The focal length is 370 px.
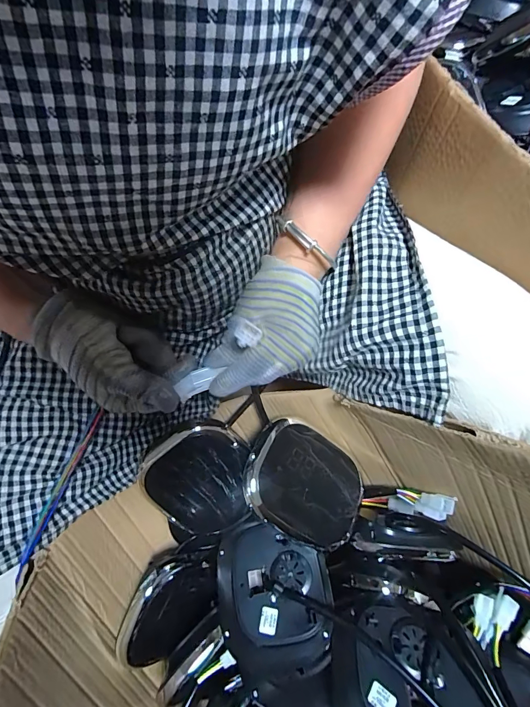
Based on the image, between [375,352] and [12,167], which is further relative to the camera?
[375,352]

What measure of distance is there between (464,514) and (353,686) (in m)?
0.193

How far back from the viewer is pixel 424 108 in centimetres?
33.4

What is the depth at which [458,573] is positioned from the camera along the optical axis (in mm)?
461

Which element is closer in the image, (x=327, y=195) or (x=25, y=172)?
(x=25, y=172)

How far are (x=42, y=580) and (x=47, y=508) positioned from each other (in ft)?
0.203

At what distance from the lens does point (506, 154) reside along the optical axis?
279 millimetres

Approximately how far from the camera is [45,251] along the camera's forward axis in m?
0.232

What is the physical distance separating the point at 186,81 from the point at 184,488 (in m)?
0.356

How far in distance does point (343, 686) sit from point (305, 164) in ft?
1.497

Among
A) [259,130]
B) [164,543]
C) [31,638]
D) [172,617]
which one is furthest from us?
[164,543]

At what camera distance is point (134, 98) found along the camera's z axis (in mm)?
167

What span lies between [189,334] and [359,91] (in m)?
0.244

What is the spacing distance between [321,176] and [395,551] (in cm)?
38.2

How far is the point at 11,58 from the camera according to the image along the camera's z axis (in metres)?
0.147

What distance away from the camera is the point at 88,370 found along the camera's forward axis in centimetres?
27.9

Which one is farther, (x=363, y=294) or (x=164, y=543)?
(x=164, y=543)

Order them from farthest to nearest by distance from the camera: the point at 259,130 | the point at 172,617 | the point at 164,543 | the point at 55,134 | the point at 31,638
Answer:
the point at 164,543
the point at 172,617
the point at 31,638
the point at 259,130
the point at 55,134

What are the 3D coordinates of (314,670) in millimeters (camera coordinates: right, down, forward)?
(48, 307, 356)

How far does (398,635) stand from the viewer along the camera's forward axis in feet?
1.116

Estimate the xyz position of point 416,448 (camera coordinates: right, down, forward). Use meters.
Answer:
(0.145, 0.091, 0.351)

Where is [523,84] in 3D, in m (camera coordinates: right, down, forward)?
(0.312, -0.325, 0.445)

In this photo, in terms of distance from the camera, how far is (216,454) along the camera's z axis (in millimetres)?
388
